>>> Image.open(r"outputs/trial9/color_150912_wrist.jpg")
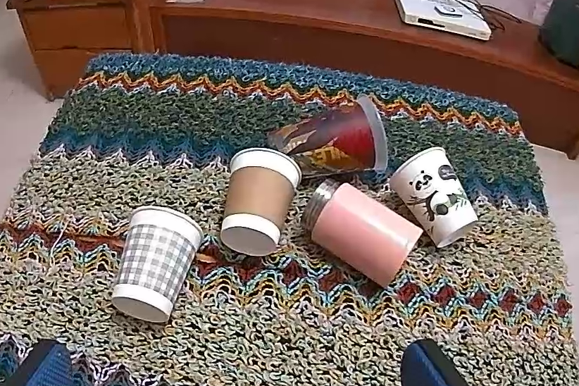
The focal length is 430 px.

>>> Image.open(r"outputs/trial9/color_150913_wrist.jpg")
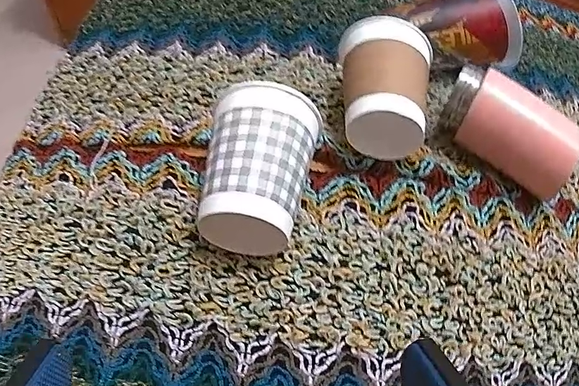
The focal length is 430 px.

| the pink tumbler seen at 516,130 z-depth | 9.4 in |
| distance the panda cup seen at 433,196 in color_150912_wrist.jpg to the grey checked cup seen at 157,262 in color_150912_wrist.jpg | 10.6 in |
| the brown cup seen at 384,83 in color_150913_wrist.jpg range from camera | 9.8 in |
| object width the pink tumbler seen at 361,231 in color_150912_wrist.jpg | 2.5 in |
